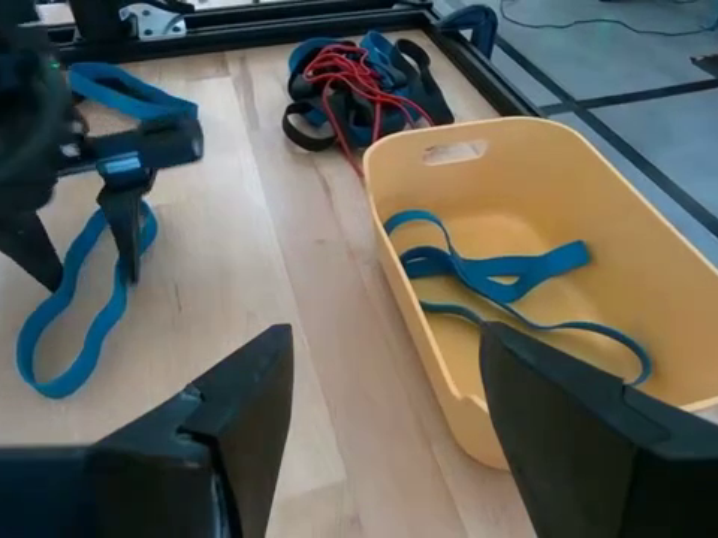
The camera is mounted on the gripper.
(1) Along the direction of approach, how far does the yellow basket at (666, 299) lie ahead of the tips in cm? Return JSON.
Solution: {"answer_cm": 14.0}
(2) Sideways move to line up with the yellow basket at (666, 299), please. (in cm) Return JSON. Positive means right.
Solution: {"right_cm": 16.7}
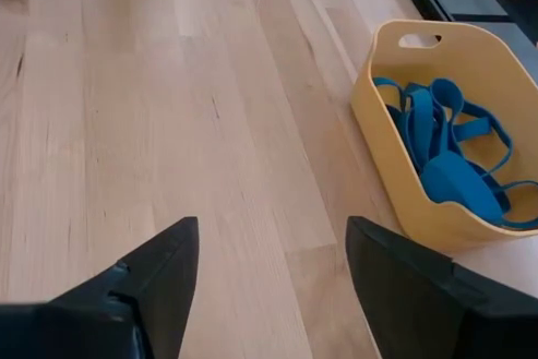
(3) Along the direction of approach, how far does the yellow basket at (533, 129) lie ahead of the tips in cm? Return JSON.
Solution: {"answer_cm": 20.9}
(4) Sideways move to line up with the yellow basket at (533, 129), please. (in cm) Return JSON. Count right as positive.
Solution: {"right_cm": 25.0}
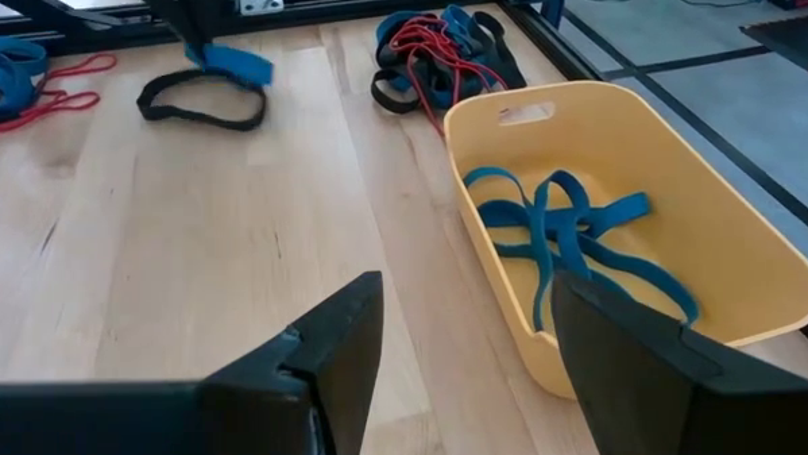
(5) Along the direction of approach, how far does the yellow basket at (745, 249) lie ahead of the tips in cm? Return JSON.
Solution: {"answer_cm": 12.6}
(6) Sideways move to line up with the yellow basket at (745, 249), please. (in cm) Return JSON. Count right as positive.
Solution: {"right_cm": 17.1}
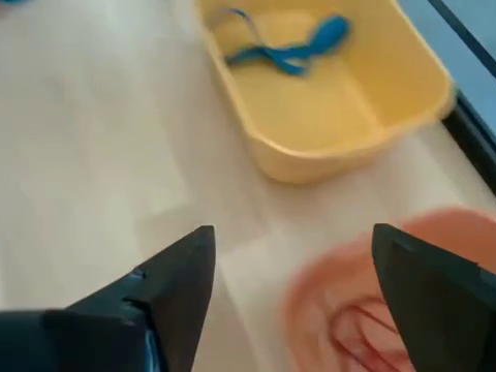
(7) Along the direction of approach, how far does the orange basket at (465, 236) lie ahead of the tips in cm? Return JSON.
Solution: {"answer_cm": 8.7}
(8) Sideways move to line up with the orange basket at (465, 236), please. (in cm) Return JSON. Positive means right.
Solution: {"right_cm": 11.7}
